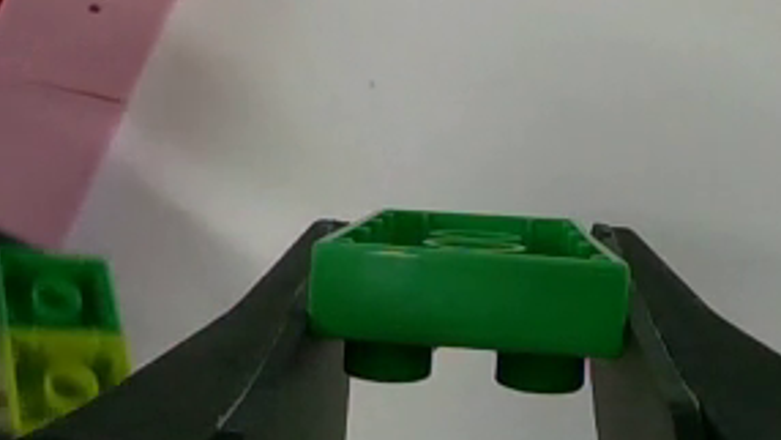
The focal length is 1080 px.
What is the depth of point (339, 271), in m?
0.11
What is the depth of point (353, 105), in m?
0.41
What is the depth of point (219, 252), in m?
0.42
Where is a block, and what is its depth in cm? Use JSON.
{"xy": [405, 285], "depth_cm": 10.8}
